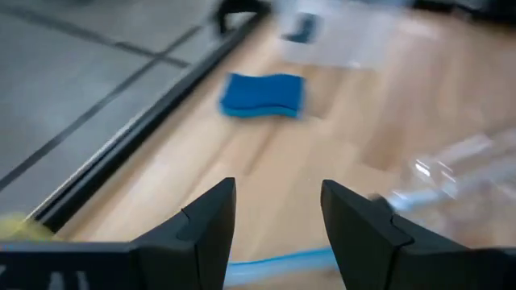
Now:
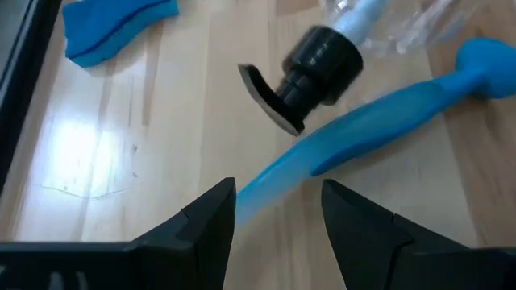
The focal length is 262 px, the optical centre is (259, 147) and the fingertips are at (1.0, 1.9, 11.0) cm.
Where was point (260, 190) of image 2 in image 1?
[293, 262]
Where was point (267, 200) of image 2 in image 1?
[296, 269]
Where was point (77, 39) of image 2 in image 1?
[231, 97]
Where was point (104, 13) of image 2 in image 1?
[254, 92]
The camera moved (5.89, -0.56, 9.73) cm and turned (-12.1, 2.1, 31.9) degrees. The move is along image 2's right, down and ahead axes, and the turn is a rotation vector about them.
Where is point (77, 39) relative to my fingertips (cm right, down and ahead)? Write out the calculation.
In image 1: (231, 97)
Lens distortion: small
With the camera's turn undone = (231, 97) rotated by (12.1, -2.1, -31.9) degrees = (181, 66)
Shift in x = 181 - 77 = 104 px
Pixels from centre = 181 - 259 = -78 px
Depth = (focal length · move right - pixels from centre · move ahead) / shift = (262 · 5.89 - (-78) · 9.73) / 104 = (1543.18 - (-758.94)) / 104 = 2302.12 / 104 = 22.1 cm
Right of the camera ≈ -15.6 cm
Down from the camera ≈ -9.3 cm
From the fingertips = (right, down, depth) - fingertips = (-15.6, -9.3, 22.1) - (1.0, 1.9, 11.0) = (-16.6, -11.2, 11.1) cm
If I closed now, would that point be between the fingertips? no
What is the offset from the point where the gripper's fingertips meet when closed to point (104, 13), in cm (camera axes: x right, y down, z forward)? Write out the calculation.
In image 1: (254, 92)
Lens distortion: small
With the camera's turn undone = (254, 92) rotated by (12.1, -2.1, -31.9) degrees = (198, 48)
Shift in x = 198 - 104 = 94 px
Pixels from centre = 198 - 259 = -61 px
Depth = (focal length · move right - pixels from centre · move ahead) / shift = (262 · 5.89 - (-61) · 9.73) / 94 = (1543.18 - (-593.53)) / 94 = 2136.71 / 94 = 22.7 cm
Right of the camera ≈ -13.6 cm
Down from the camera ≈ -11.8 cm
From the fingertips = (right, down, depth) - fingertips = (-13.6, -11.8, 22.7) - (1.0, 1.9, 11.0) = (-14.6, -13.7, 11.7) cm
If I closed now, would that point be between the fingertips? no
